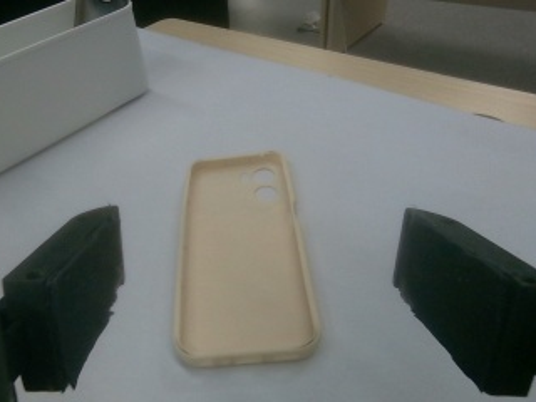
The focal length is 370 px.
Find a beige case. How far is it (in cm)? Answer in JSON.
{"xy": [247, 322], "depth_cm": 21.1}
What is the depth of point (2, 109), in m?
0.320
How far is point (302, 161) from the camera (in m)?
0.303
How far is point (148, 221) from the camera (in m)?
0.279
